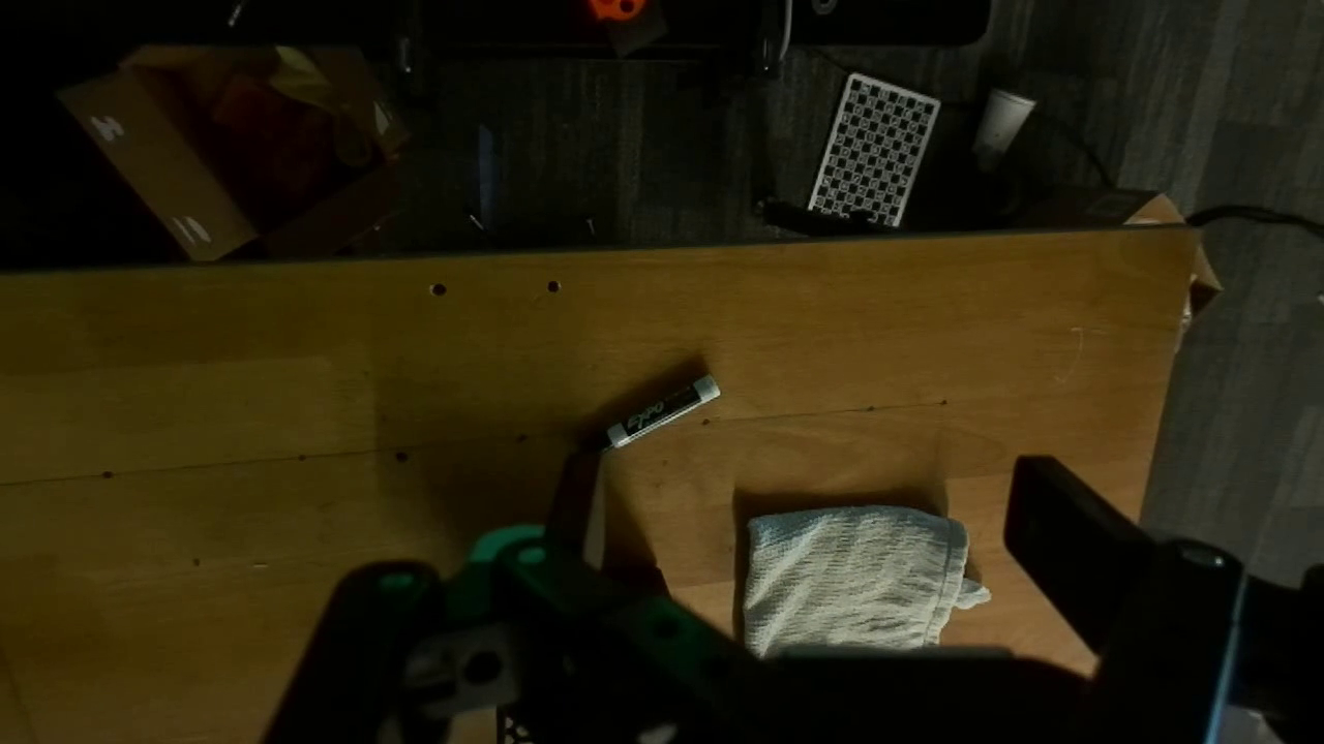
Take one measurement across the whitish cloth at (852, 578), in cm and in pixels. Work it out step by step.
Actual span ≈ 19.4 cm
Edge pixels: (746, 584), (963, 573)
Span in pixels = √((963 − 746)² + (584 − 573)²) = 217 px
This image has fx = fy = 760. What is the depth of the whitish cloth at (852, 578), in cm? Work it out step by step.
Depth = focal length × actual span / span in pixels = 760 × 19.4 / 217 = 67.9 cm
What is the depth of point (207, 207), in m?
1.095
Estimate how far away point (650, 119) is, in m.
1.392
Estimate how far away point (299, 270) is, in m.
0.517
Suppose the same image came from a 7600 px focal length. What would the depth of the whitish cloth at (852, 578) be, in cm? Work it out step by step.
Depth = focal length × actual span / span in pixels = 7600 × 19.4 / 217 = 679.4 cm
